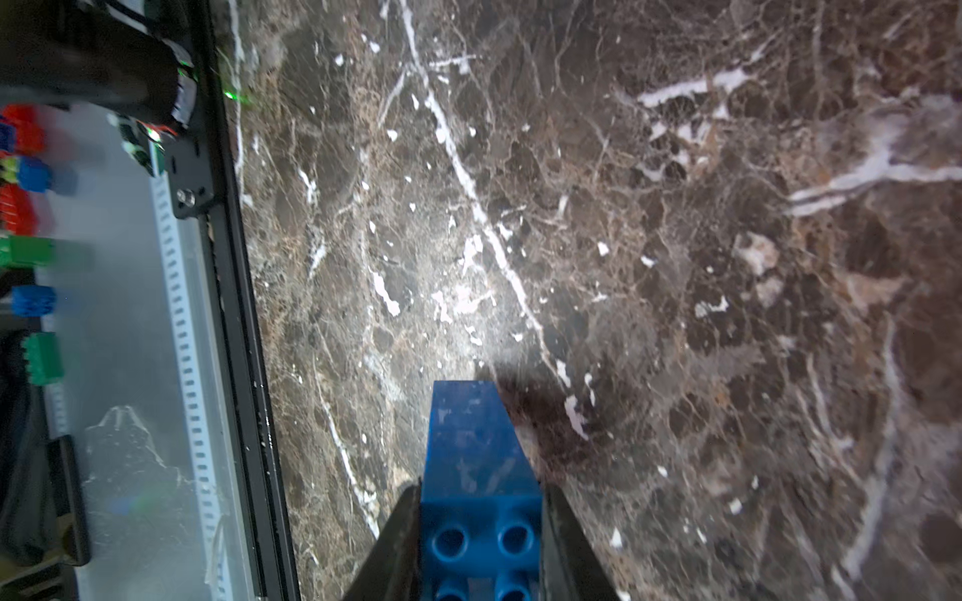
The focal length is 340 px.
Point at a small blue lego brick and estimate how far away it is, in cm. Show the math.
Location: (479, 489)
Edges: (421, 491), (540, 491)
Apparent size = 540 - 421 = 119 px
Actual size ≈ 3.1 cm
Distance from the camera = focal length · actual size / apparent size = 340 · 3.1 / 119 = 8.9 cm
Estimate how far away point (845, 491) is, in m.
0.129
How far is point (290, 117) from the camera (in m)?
0.250
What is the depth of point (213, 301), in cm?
30.5
